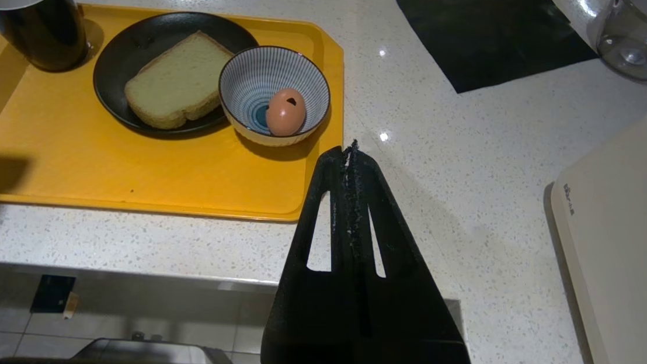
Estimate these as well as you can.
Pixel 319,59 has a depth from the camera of 471mm.
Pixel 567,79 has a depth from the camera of 510mm.
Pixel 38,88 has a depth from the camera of 414mm.
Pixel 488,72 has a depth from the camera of 498mm.
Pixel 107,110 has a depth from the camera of 390mm.
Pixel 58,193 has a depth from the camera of 351mm.
